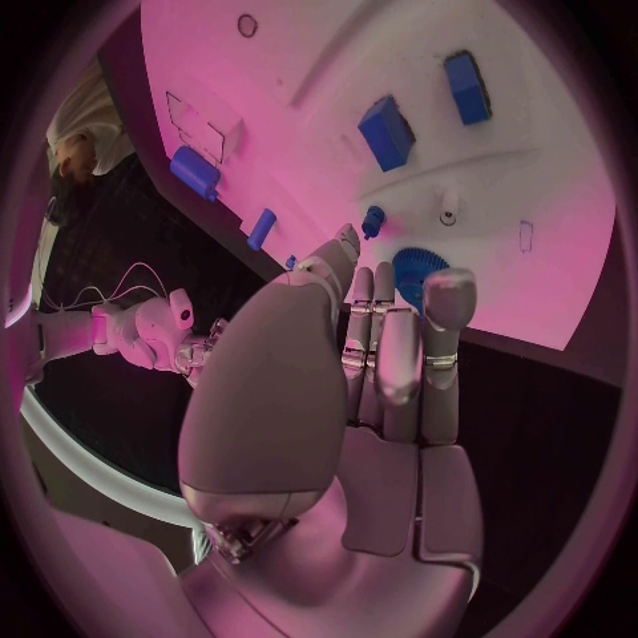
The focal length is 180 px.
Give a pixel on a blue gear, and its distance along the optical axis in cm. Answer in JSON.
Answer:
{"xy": [415, 271], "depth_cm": 13.7}

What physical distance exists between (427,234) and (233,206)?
0.808 feet

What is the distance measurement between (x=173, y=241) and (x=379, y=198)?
105.7 cm

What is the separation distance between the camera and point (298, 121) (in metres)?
0.09

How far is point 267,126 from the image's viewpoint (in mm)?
97

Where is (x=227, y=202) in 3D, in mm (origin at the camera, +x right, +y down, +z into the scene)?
(-137, -137, 220)

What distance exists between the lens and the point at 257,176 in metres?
0.15

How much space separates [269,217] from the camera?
17.2 centimetres

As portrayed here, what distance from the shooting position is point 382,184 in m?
0.10

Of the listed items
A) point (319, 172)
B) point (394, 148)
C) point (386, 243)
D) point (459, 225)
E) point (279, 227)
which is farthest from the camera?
point (279, 227)

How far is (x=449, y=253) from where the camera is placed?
11.6 centimetres

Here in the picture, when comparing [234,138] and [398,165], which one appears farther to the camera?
[234,138]

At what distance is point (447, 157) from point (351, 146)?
0.170ft

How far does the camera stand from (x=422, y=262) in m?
0.13

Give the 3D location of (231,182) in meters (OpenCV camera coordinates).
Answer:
(-0.108, -0.132, 0.176)

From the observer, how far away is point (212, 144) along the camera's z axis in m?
0.10

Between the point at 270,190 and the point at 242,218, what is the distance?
0.10 metres

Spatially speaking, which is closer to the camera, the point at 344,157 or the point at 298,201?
the point at 344,157
